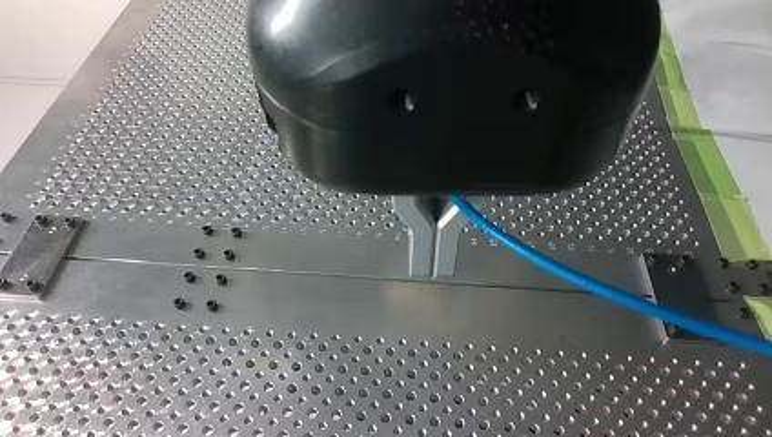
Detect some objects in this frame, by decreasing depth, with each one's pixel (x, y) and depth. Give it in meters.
- green tape: [732, 223]; 0.600 m
- metal plate: [117, 348]; 0.486 m

